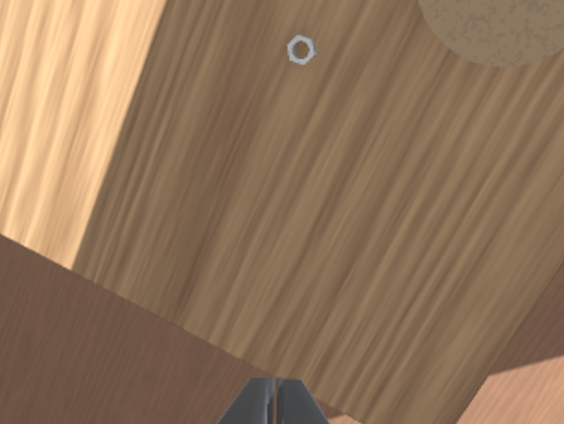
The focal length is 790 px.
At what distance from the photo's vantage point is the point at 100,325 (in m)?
1.209

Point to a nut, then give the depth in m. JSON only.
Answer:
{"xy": [292, 48], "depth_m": 0.405}

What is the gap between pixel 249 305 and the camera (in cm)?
45.6

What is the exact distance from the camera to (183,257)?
457 millimetres

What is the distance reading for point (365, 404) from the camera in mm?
457

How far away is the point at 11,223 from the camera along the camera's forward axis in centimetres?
47.5

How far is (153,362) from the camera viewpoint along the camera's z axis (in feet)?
3.959
